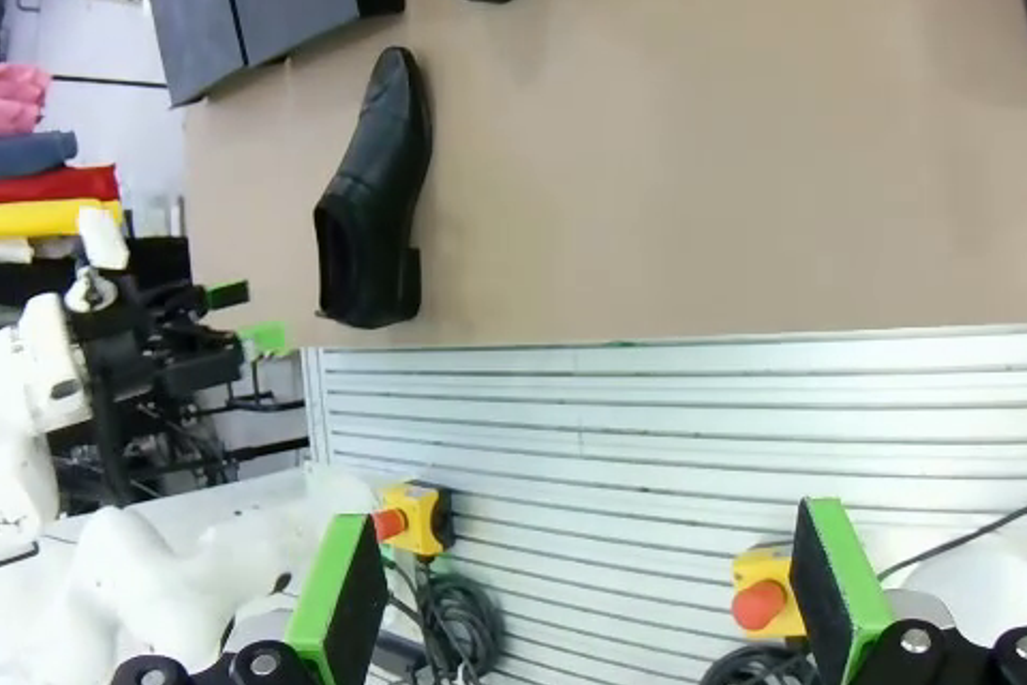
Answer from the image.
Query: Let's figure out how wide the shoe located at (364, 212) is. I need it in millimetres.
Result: Approx. 85 mm
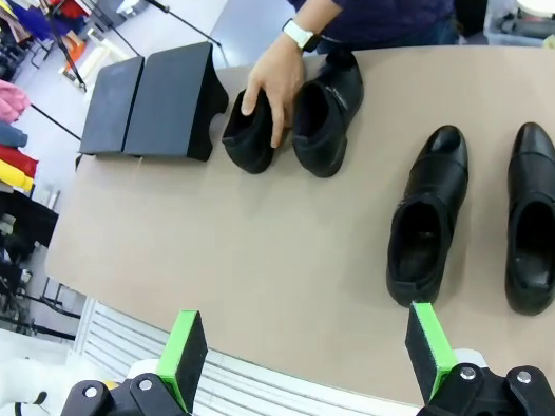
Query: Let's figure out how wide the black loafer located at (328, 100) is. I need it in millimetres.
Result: Approx. 98 mm
